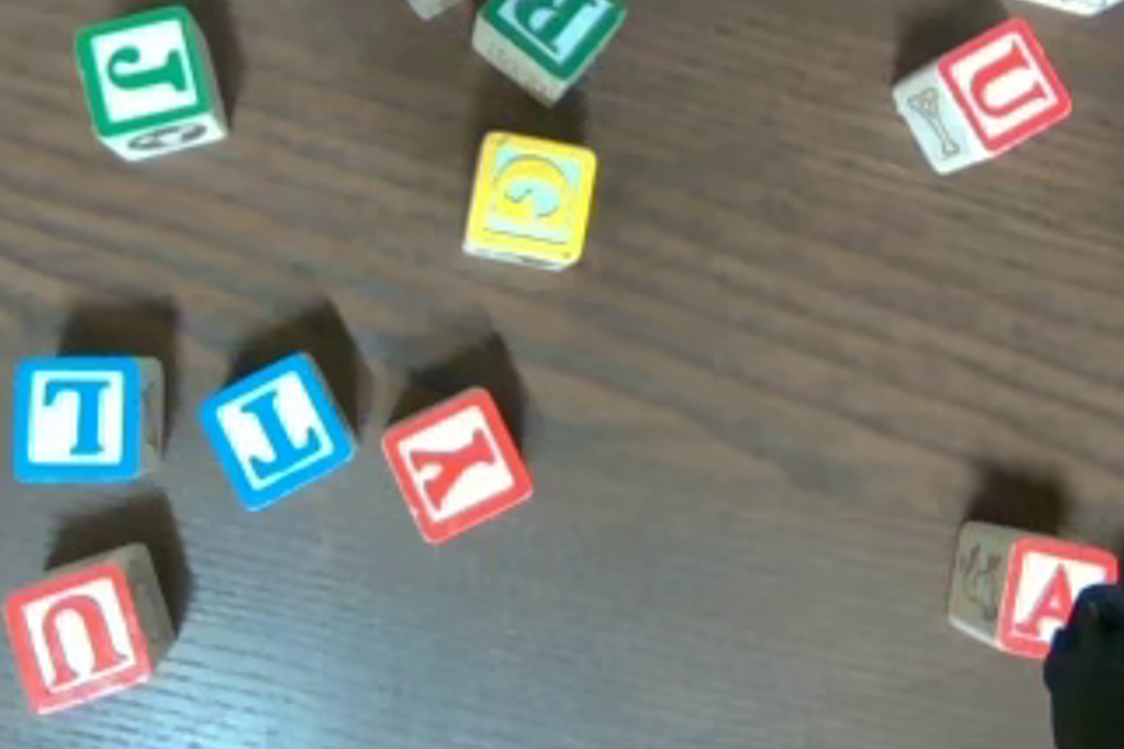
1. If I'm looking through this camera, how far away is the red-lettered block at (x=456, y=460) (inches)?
It's about 11.3 in away.
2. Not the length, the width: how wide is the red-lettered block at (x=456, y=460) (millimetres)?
About 31 mm across.
